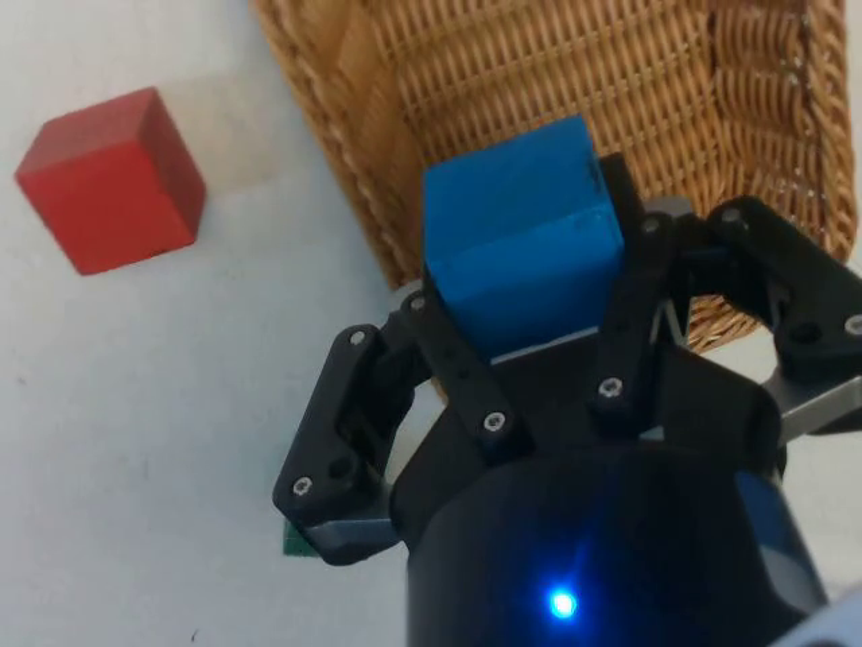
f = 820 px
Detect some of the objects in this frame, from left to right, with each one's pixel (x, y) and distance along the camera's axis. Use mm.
1. red cube: [116, 183]; 311 mm
2. wicker basket: [709, 103]; 355 mm

